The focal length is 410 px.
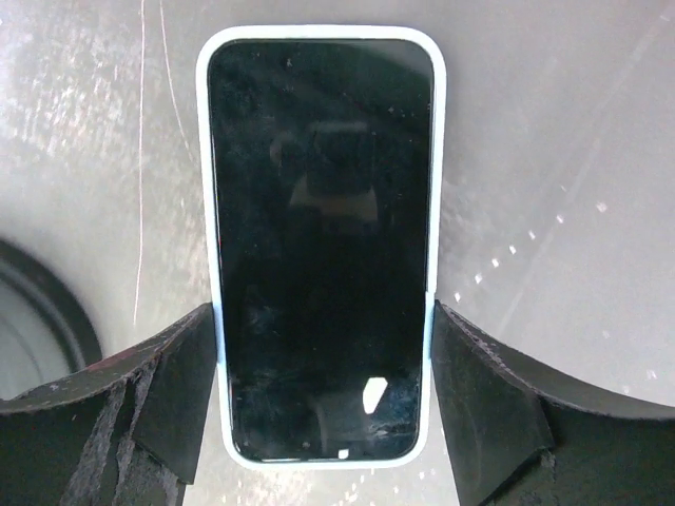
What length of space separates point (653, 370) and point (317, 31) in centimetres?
19.6

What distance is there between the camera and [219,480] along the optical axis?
19.6 centimetres

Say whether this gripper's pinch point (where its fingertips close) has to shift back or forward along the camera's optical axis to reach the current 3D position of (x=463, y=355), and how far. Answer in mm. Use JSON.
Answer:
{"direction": "back", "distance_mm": 39}

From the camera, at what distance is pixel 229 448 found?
15.1 cm

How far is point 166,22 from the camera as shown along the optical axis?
0.428 feet

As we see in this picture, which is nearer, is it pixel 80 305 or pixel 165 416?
pixel 165 416

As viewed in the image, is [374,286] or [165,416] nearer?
[165,416]

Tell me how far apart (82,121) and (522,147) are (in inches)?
6.04

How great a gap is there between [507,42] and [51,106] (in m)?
0.154

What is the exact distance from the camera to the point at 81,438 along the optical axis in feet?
0.206

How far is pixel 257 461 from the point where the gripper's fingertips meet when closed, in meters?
0.062

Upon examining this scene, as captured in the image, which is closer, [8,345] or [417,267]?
[417,267]

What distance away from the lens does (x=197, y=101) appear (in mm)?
139

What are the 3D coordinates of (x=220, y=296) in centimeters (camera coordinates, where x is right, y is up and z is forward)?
(-3.9, -1.4, 13.9)

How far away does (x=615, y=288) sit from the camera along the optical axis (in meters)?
0.167

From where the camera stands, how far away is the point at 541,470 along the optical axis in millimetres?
70

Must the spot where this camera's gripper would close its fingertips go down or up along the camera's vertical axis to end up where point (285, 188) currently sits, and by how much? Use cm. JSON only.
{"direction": "up", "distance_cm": 4.2}

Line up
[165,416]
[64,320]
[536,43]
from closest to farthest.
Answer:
1. [165,416]
2. [536,43]
3. [64,320]

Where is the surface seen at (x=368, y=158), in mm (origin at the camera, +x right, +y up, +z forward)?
(10, 31, 131)

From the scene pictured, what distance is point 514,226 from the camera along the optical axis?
0.157 metres

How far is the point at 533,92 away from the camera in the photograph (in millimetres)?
140

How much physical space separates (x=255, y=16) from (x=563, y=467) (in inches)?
5.60

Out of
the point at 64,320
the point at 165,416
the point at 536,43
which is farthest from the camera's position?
the point at 64,320

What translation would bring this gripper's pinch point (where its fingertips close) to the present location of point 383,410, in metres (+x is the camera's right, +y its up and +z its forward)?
(0.020, -0.036, 0.001)

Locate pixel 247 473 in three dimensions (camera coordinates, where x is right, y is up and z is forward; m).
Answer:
(-0.043, -0.103, 0.195)

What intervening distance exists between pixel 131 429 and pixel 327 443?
8.9 centimetres

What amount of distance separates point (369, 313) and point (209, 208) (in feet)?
0.209
